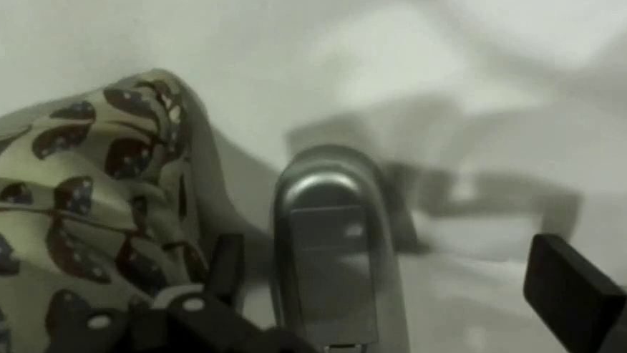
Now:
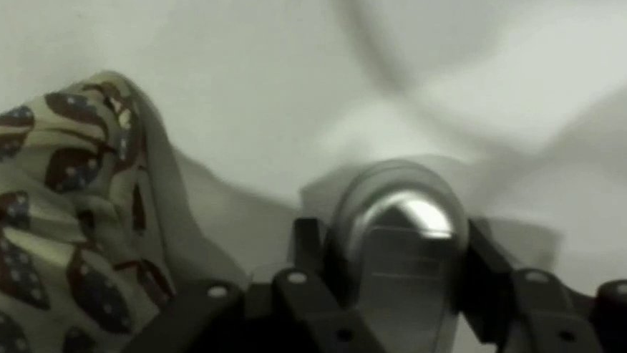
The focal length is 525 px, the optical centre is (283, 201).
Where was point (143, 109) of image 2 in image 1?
[190, 105]
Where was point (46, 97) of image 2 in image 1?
[105, 93]
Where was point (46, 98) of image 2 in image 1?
[105, 93]
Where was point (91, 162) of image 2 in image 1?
[144, 152]
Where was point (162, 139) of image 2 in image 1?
[205, 129]
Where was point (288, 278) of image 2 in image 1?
on the gripper
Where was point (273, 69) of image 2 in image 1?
[308, 70]
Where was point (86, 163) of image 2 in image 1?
[140, 153]
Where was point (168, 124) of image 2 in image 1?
[211, 117]
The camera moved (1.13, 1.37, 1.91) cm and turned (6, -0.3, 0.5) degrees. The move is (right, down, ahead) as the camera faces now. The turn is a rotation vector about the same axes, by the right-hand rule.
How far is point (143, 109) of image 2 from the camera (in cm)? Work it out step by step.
In image 1: (190, 105)
Lens distortion: small
Without the rotation = (190, 105) rotated by (-6, 0.3, -0.5) degrees = (193, 162)
Parallax in y = 162 - 109 = 53 px
Pixels from centre = 162 - 201 = -39 px
Depth = (focal length * move down - pixels from centre * move ahead) / parallax = (525 * 1.37 - (-39) * 1.91) / 53 = (719.25 - (-74.49)) / 53 = 793.74 / 53 = 15.0 cm
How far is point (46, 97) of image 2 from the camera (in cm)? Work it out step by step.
In image 1: (105, 93)
Lens distortion: small
Without the rotation = (105, 93) rotated by (-6, 0.3, -0.5) degrees = (110, 151)
Parallax in x = 110 - 46 = 64 px
Pixels from centre = 110 - 283 = -173 px
Depth = (focal length * move right - pixels from centre * move ahead) / parallax = (525 * 1.13 - (-173) * 1.91) / 64 = (593.25 - (-330.43)) / 64 = 923.68 / 64 = 14.4 cm
